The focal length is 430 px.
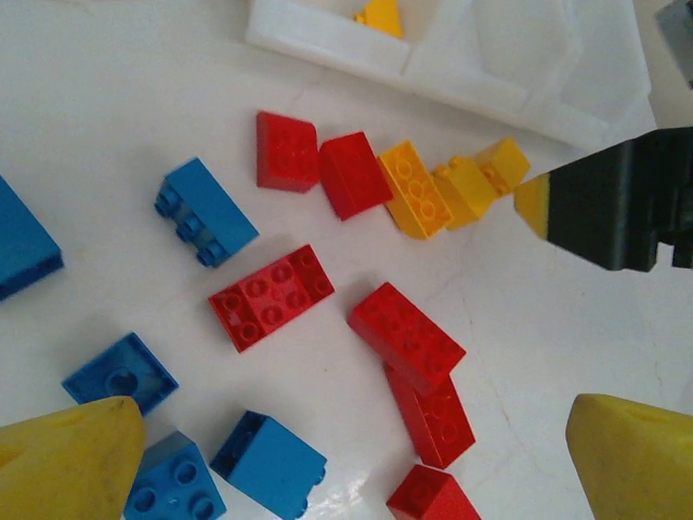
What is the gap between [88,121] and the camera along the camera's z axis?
209 mm

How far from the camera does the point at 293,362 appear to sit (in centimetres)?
23.9

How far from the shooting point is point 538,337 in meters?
0.352

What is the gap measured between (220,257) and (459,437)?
0.179m

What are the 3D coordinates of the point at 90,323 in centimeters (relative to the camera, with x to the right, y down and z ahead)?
(-11.7, 2.9, 19.3)

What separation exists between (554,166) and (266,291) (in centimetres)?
33.6

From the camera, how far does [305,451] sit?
0.655ft

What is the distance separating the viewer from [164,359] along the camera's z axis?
0.205 meters

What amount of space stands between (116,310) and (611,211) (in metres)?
0.234

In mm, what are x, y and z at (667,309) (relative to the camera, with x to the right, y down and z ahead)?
(366, 57, 480)

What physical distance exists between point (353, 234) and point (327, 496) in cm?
15.4

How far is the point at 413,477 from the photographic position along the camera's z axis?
0.255 meters

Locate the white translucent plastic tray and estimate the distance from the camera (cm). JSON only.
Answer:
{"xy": [509, 65], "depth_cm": 36.2}

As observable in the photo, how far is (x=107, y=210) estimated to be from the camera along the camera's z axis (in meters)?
0.206

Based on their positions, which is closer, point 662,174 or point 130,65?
point 662,174

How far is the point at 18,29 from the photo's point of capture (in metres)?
0.202

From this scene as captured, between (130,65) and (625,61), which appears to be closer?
(130,65)

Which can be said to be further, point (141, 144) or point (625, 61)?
point (625, 61)
